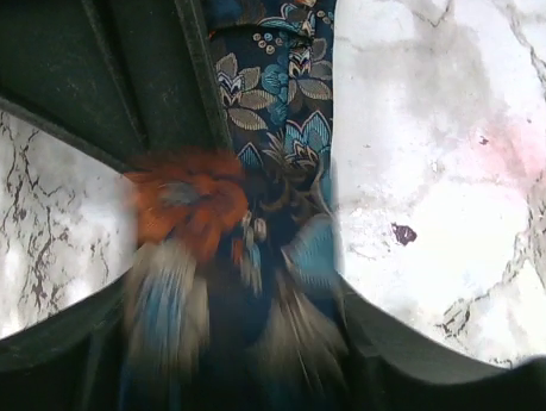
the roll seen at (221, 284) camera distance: 4.1 in
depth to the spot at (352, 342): 3.2 in
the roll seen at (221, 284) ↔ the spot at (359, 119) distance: 3.8 in
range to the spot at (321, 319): 3.8 in
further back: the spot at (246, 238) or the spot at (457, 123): The spot at (457, 123)
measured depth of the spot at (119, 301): 4.1 in
